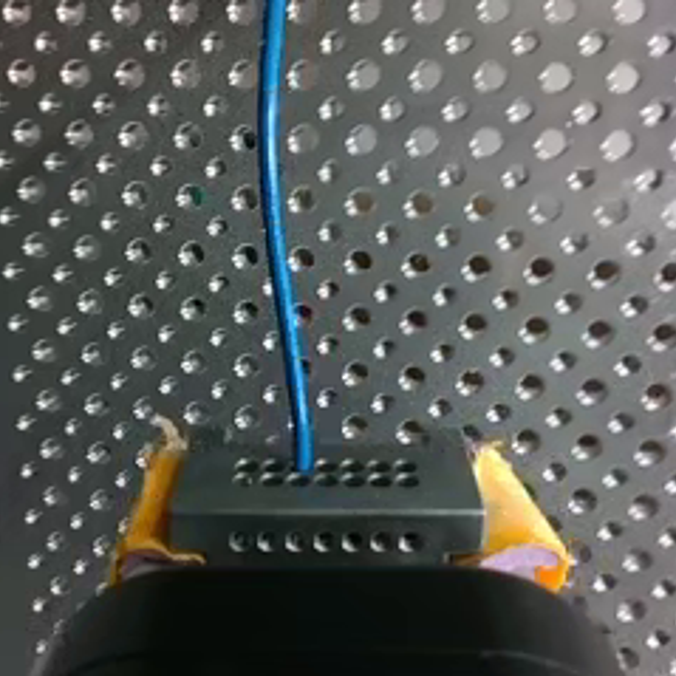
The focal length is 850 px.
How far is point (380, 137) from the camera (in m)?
0.28
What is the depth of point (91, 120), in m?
0.30
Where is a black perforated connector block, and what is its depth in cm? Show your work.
Pixel: (386, 507)
Edge pixels: (173, 497), (479, 497)
Size in the image = 479 - 173 = 306 px
Physical size: about 4.2 cm
Depth = focal length * physical size / size in the image = 850 * 4.2 / 306 = 11.7 cm
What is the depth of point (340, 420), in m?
0.31
